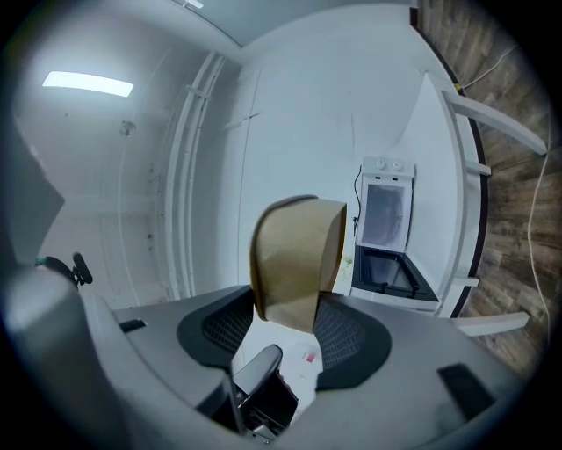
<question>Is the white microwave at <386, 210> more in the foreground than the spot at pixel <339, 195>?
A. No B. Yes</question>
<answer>B</answer>
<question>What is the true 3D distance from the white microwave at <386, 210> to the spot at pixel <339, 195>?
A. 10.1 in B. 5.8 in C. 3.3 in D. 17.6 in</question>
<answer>D</answer>
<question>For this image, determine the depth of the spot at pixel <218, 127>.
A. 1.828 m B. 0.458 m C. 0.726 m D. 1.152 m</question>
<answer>A</answer>
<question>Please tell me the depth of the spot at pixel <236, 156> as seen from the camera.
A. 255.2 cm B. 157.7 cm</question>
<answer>B</answer>
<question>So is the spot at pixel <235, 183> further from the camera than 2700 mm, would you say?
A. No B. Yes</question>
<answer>A</answer>
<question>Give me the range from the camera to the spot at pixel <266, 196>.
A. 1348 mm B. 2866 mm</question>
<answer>A</answer>
